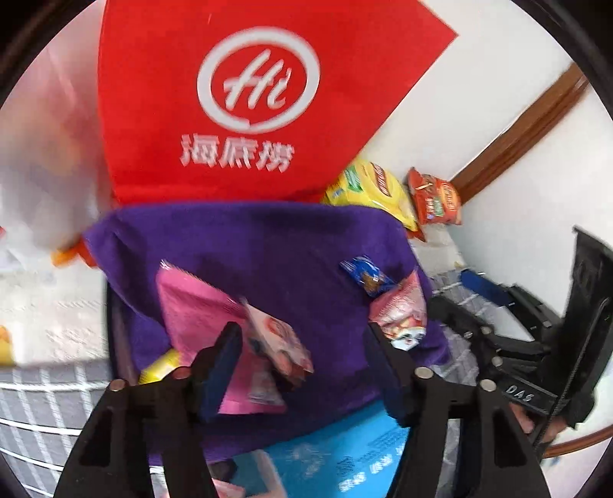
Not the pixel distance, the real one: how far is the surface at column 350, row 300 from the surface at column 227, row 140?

19.8 cm

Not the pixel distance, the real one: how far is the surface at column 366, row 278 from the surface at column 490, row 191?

50.6 cm

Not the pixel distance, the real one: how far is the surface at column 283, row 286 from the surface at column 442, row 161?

47.1 cm

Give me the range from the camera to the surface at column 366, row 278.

25.5 cm

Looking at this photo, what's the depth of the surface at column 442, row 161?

43.0 cm

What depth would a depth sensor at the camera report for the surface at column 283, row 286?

23.1 cm

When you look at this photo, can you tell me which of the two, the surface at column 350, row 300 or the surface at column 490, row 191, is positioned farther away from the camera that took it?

the surface at column 490, row 191

